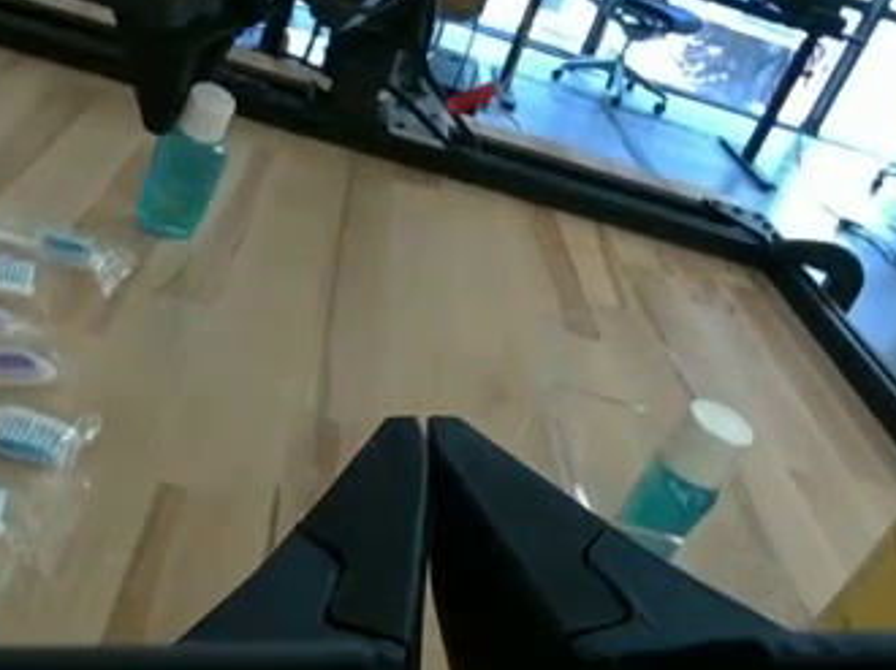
Query: To slide the small blue bottle seen at [188, 158] to the horizontal centre of the photo, which way should it move, left or right?
[1] left [2] right
Result: [2] right
Query: Tallying items from right to left across the image, does the white cap seen at [707, 443] get tallied before the small blue bottle seen at [188, 158]?
[1] yes [2] no
Result: [1] yes
Query: Would `dist(the small blue bottle seen at [188, 158]) < dist(the white cap seen at [707, 443])` evaluate to true, with dist measured from the camera?
[1] no [2] yes
Result: [1] no
